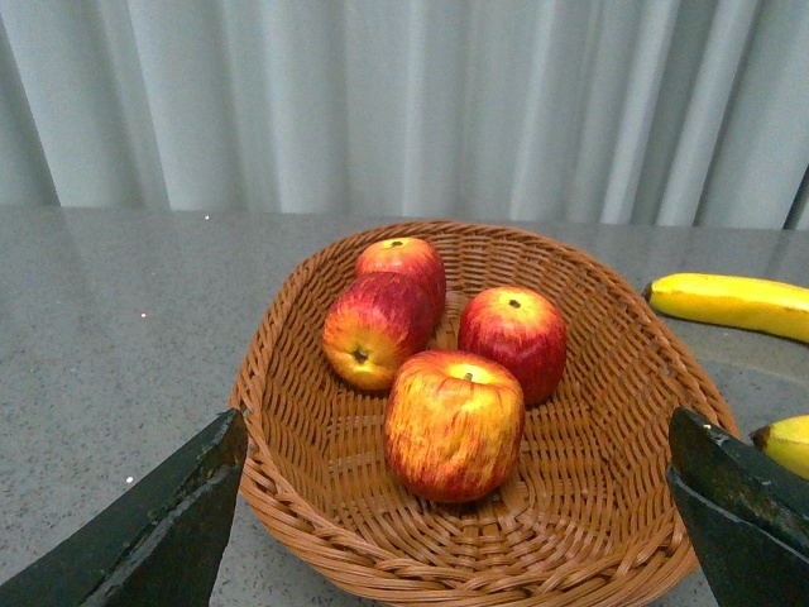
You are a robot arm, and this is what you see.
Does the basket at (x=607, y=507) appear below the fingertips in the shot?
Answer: yes
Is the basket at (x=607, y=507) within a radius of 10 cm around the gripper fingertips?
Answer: no
